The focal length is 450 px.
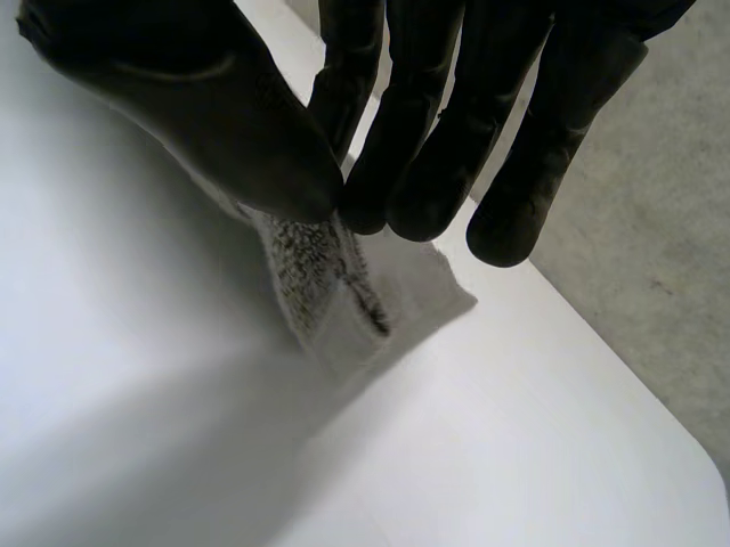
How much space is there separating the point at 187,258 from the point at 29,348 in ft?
0.350

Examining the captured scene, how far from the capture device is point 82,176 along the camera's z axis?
0.303 meters

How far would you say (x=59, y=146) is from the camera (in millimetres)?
309

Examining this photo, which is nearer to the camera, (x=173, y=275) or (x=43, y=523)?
(x=43, y=523)

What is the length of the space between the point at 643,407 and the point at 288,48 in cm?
74.6

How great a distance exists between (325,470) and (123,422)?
11.5 centimetres

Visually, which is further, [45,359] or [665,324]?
[665,324]

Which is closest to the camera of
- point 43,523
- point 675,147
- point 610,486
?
point 43,523

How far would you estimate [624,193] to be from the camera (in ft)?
2.019

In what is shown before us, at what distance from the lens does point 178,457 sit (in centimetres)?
23.0

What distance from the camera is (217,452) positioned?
241mm

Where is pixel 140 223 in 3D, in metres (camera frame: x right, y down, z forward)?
(-0.149, -0.031, 0.303)

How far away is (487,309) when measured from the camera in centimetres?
49.2

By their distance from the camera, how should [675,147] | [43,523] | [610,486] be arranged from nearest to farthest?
[43,523] → [610,486] → [675,147]

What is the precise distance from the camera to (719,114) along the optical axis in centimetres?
54.4

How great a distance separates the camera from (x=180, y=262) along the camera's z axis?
30.2cm

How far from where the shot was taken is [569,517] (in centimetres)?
35.0

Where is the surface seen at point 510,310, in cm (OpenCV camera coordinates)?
(17.5, 4.8, 52.6)

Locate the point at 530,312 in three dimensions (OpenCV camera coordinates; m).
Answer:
(0.212, 0.054, 0.559)

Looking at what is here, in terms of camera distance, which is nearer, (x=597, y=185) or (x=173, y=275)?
(x=173, y=275)

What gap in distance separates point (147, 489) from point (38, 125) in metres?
0.259

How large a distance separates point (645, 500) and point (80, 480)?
0.482 metres

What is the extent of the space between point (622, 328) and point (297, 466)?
22.43 inches
